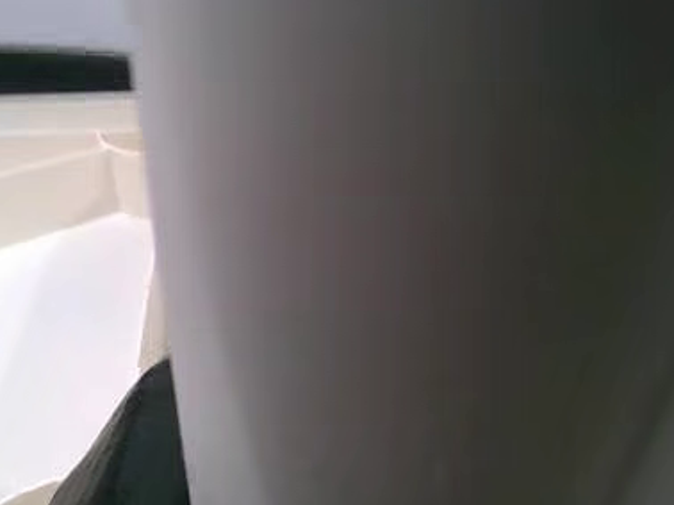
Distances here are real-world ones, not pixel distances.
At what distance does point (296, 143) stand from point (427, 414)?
2.1 centimetres

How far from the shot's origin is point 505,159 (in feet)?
0.143

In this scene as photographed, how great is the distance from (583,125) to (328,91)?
0.015 m

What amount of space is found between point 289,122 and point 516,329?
0.066 ft

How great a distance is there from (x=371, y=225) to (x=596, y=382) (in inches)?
0.75

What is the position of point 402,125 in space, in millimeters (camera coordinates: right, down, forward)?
(4, -8, 45)

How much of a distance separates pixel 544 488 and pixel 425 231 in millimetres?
22

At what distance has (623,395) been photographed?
0.050m

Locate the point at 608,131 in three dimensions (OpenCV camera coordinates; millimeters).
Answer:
(16, -7, 43)

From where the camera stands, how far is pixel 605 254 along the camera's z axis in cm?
4.6

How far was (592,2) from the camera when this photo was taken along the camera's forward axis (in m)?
0.041

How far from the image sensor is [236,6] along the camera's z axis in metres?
0.047

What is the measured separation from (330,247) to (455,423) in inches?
0.60

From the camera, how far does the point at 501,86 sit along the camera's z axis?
0.140 feet

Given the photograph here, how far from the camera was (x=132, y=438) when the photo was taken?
6.7cm

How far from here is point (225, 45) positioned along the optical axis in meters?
0.049

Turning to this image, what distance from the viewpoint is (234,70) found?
0.049 m

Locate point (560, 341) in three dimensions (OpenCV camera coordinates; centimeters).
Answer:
(1.5, 0.6, 4.8)
